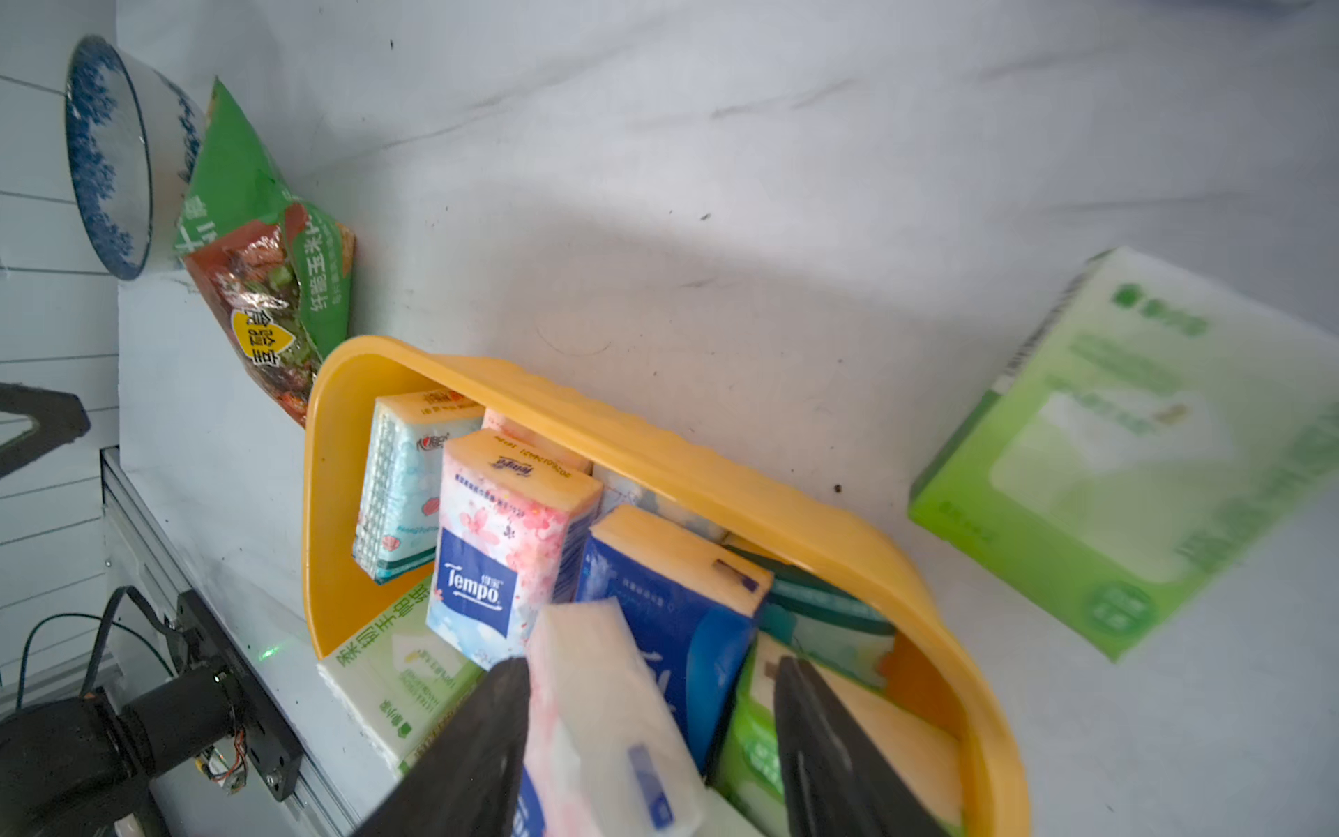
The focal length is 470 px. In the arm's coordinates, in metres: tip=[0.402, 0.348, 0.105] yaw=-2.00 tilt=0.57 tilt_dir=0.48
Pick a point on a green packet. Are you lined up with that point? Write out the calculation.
Green packet: at (1146, 443)
Going straight down, the gripper lands at: (704, 619)
Error right in the picture ≈ 0.087 m
Error up in the picture ≈ 0.046 m
Picture right, in the arm's axes = (cos(yaw), sin(yaw)) = (cos(-2.00), sin(-2.00)) = (-0.416, -0.909)
Picture up, in the arm's axes = (-sin(yaw), cos(yaw)) = (0.909, -0.416)
Move = error right · picture right + error up · picture up = 0.087 · (-0.416, -0.909) + 0.046 · (0.909, -0.416) = (0.006, -0.098) m
New position = tip + move = (0.402, 0.348) + (0.006, -0.098) = (0.408, 0.250) m
Distance to move = √(0.006² + (-0.098)²) = 0.098 m
Lined up (within 0.02 m)? 0.098 ≥ 0.02, so no
